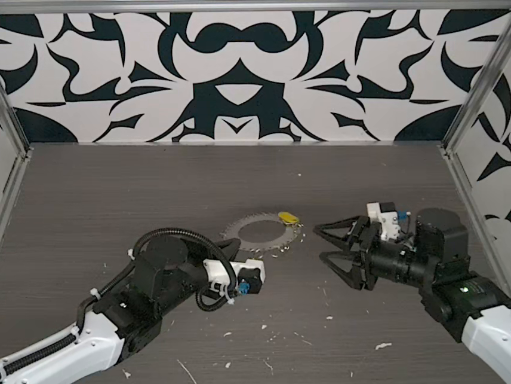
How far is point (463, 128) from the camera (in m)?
1.205
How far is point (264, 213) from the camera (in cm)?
87.6
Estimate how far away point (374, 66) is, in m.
1.099
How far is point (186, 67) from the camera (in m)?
1.096
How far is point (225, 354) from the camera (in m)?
0.878
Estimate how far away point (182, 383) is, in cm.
84.8
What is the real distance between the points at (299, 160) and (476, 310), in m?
0.746
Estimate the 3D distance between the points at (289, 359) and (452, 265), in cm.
39.4
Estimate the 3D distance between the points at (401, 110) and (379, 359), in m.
0.644
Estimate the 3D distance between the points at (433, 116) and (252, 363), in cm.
80.9
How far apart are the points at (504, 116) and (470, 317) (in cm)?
69.4
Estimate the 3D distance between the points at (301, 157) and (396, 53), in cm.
35.3
